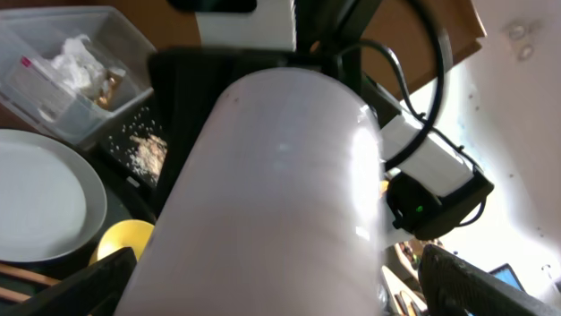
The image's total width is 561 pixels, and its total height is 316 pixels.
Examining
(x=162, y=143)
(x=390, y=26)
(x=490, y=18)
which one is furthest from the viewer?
(x=490, y=18)

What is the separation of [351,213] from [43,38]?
0.647m

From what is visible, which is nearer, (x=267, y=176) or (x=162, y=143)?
(x=267, y=176)

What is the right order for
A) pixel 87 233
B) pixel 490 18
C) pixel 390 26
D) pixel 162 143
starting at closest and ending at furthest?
1. pixel 87 233
2. pixel 162 143
3. pixel 390 26
4. pixel 490 18

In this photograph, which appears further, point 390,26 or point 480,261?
point 480,261

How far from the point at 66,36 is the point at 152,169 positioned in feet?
0.992

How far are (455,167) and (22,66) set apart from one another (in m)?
0.584

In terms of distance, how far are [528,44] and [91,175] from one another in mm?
3027

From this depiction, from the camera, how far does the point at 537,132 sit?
2515 millimetres

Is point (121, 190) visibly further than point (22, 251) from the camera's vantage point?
Yes

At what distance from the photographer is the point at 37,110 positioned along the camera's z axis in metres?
0.432

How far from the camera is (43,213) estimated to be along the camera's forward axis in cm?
37.9

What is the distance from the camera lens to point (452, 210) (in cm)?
37.2

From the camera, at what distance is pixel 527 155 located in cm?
261.2

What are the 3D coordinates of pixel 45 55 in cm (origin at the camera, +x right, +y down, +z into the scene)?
(-43.4, -18.8, 53.2)

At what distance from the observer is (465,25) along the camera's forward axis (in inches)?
30.89

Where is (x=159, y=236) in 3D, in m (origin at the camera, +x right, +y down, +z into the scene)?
(-0.032, 0.021, 0.077)

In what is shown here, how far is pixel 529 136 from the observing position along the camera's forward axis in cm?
254.4

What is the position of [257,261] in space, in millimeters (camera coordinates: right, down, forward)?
(-5, 24, 66)

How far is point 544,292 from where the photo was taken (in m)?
3.111

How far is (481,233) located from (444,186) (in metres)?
3.376

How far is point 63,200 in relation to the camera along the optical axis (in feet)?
1.346

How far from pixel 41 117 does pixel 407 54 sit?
0.850 meters
